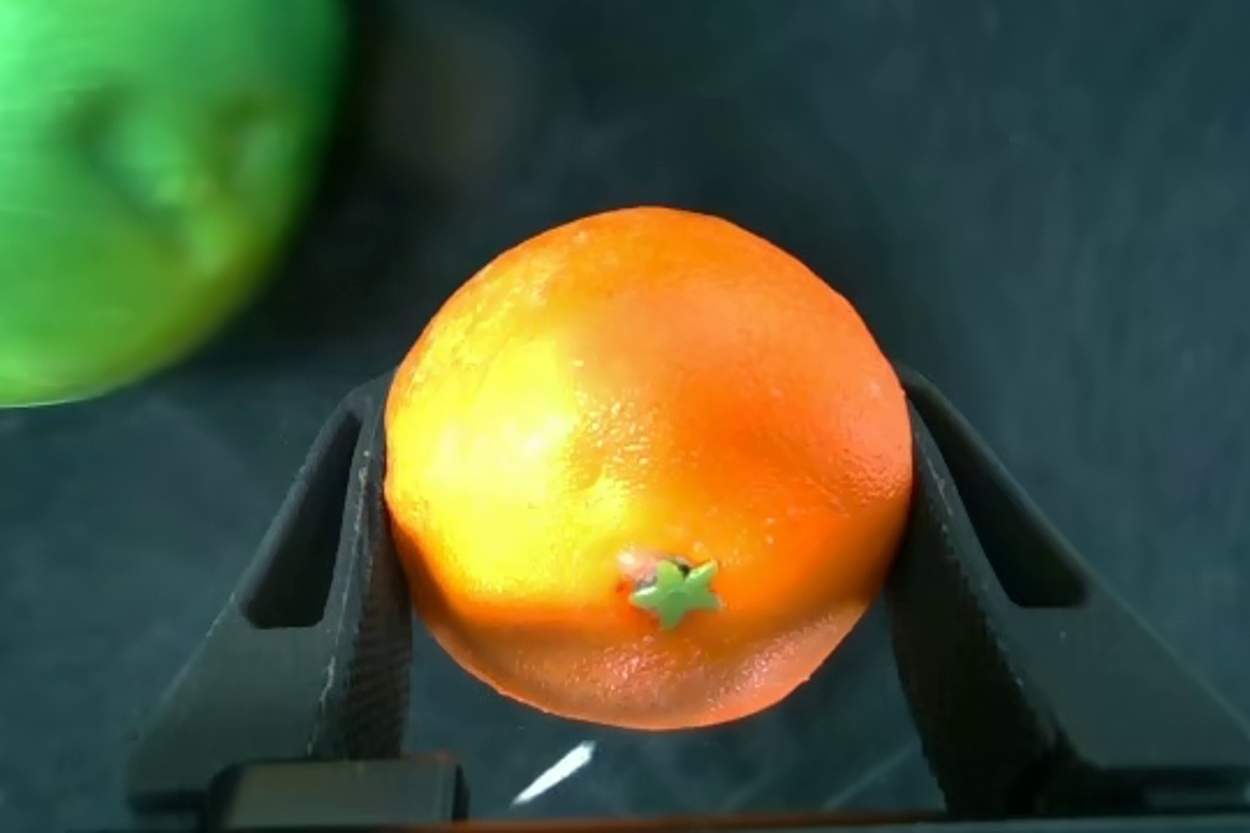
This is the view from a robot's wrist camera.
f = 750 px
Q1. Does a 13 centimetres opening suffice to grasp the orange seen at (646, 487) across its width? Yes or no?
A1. Yes.

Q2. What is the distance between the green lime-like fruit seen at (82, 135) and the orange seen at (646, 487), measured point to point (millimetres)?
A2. About 71 millimetres.

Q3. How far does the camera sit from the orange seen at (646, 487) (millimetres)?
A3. About 77 millimetres.

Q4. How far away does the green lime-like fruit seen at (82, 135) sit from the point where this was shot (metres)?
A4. About 0.08 metres.

